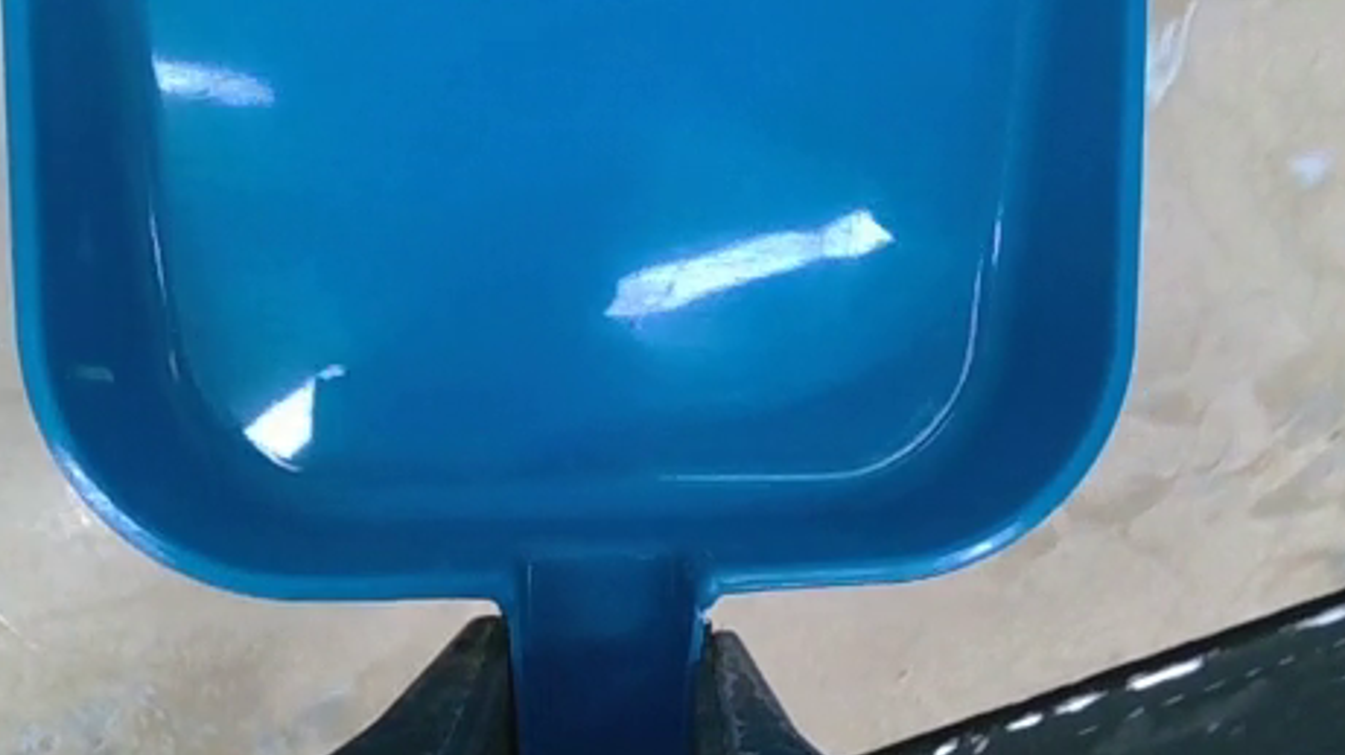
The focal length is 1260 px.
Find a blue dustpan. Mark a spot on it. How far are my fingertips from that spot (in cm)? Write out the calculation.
Where the fingertips would meet: pixel (605, 651), depth ≈ 14.8 cm
Blue dustpan: pixel (579, 53), depth ≈ 14.0 cm
Ahead = object depth − fingertip depth = 14.0 − 14.8 = -0.8 cm
Right of the fingertips ≈ -0.3 cm
Down from the fingertips ≈ -6.8 cm
Straight-line distance = √(ahead² + right² + down²) = √((-0.8)² + (-0.3)² + (-6.8)²) = 6.9 cm
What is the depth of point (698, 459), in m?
0.148
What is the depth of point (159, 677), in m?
0.259
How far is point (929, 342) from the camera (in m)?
0.151
